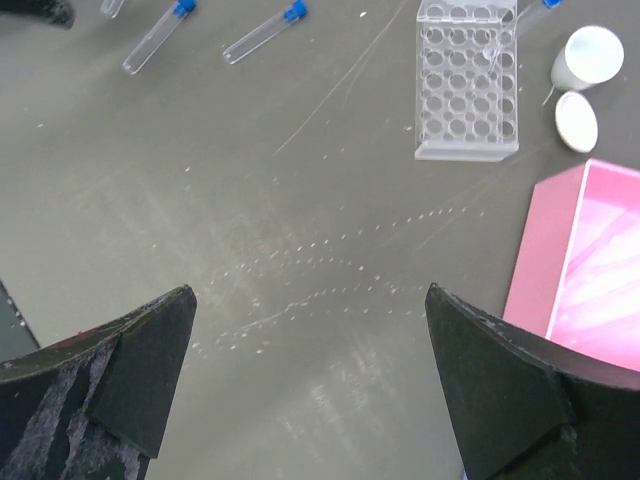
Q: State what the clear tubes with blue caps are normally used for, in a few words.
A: Holding small liquid samples
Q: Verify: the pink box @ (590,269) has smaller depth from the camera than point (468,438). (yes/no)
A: no
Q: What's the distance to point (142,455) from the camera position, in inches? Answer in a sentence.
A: Point (142,455) sits about 4.1 inches away.
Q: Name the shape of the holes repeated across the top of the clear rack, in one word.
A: Round
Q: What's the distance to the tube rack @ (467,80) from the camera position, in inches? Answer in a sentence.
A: It's 12.3 inches away.
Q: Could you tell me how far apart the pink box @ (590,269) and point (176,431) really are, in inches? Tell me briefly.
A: About 14.9 inches apart.
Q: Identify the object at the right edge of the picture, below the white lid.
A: It is an open pink box.
